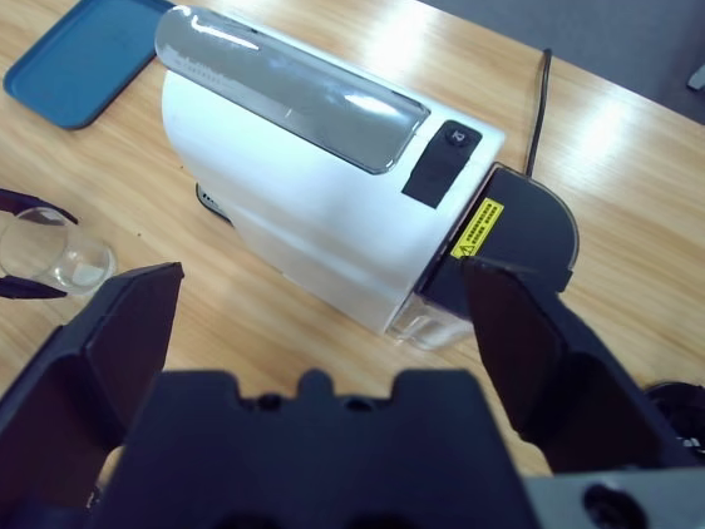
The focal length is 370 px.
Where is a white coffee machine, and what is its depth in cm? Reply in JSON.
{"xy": [305, 191], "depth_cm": 20.9}
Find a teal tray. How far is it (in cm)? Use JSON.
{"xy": [90, 54], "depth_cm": 50.7}
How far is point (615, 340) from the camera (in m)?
0.362
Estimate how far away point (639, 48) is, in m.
1.340
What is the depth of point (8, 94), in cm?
50.3
